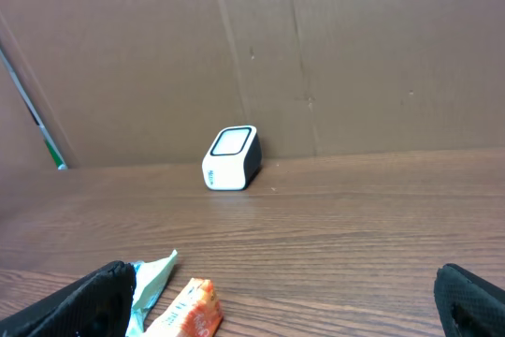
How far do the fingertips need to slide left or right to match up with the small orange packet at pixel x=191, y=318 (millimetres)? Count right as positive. -89
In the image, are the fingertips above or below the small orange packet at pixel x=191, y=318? above
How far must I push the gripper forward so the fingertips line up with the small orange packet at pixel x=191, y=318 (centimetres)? 11.5
